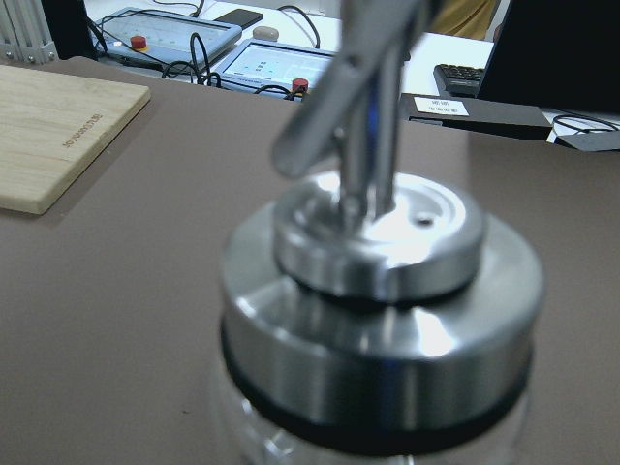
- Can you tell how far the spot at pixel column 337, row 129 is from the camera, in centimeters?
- About 16.6 cm.
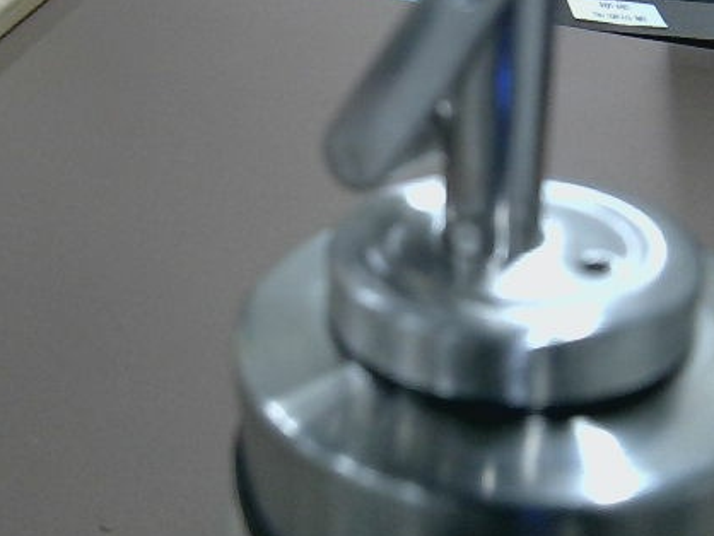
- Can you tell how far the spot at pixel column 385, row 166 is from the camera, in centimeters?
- About 16.4 cm.
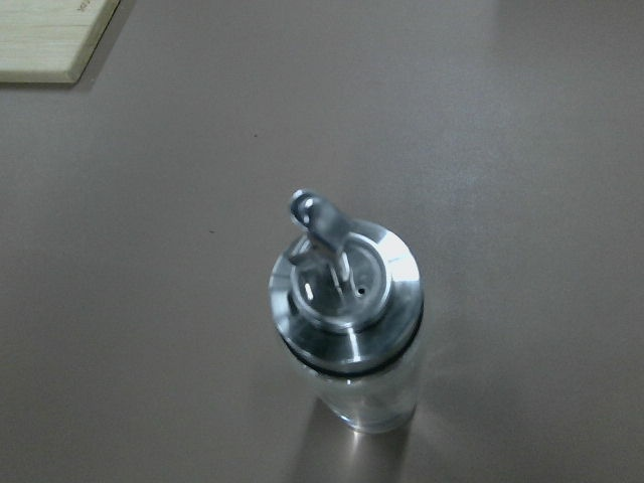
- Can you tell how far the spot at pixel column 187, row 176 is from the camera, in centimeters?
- About 39.3 cm.
